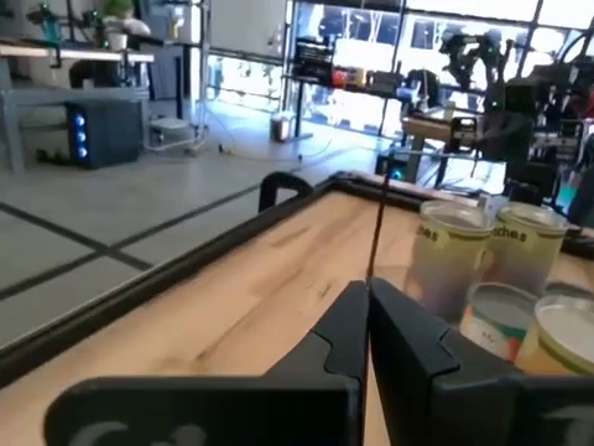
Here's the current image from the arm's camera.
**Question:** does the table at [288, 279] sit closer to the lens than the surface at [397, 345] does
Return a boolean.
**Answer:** False

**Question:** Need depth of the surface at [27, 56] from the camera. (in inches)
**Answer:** 116.0 inches.

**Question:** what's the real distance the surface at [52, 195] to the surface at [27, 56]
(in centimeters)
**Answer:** 100.5 centimeters.

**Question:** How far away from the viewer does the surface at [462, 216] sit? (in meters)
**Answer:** 0.362 meters.

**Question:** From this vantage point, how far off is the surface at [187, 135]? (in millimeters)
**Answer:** 4253 millimeters.

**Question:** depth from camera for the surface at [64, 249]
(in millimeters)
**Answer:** 2206 millimeters.

